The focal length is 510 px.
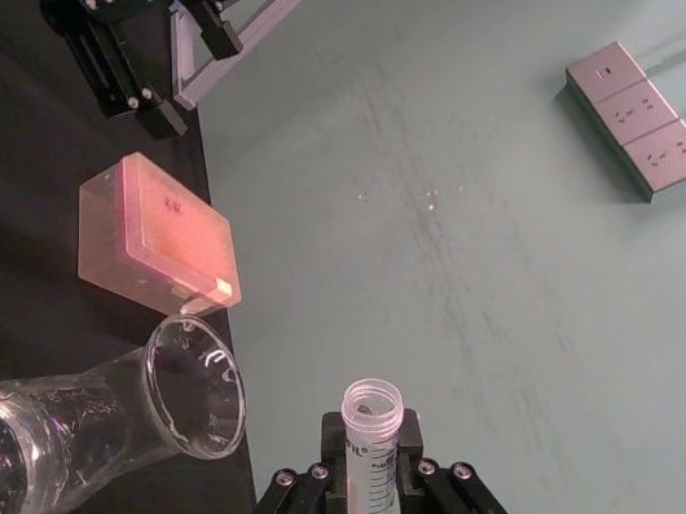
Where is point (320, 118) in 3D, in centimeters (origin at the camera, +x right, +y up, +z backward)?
(-4.4, 27.3, -100.0)

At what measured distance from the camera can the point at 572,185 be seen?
0.762m

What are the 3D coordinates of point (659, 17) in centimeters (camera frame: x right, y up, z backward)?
(50.8, 38.5, -80.1)

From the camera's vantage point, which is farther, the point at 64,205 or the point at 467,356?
the point at 467,356

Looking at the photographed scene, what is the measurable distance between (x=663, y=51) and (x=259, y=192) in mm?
724

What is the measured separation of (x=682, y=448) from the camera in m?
0.599

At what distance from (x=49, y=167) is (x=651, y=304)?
2.290ft

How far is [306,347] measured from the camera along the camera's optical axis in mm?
844

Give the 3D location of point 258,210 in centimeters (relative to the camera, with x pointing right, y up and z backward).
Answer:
(-16.3, 9.0, -98.2)

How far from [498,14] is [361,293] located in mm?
573

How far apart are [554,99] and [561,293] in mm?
330

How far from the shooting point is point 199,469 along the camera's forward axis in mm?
377

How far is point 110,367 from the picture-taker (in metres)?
0.152

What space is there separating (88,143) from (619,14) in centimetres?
84.8

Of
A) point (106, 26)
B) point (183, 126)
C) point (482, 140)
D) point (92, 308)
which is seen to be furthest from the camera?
point (482, 140)

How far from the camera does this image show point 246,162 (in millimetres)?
1038

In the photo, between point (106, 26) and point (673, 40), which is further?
point (673, 40)

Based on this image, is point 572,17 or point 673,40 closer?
point 673,40

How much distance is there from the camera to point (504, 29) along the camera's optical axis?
909 mm

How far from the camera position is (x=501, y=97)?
0.861 metres

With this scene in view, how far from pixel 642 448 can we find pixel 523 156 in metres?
0.446

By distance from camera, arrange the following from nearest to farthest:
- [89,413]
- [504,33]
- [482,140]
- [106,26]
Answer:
[89,413], [106,26], [482,140], [504,33]

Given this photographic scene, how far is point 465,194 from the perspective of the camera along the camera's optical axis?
82.5 centimetres
